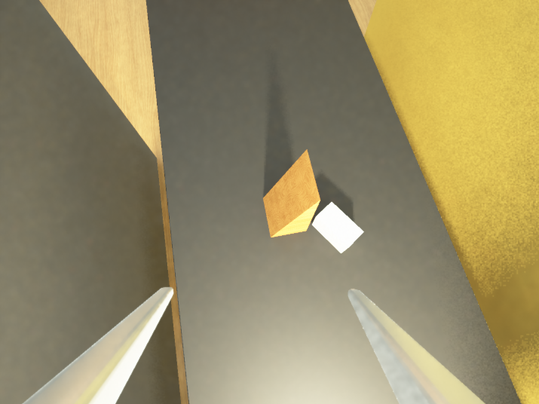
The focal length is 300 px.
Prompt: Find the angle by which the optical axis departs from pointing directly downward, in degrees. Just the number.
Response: 20

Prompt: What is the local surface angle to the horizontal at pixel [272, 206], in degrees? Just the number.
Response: 68

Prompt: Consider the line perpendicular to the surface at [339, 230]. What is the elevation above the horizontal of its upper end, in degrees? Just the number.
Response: 90

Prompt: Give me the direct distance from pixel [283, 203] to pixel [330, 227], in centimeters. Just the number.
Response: 9

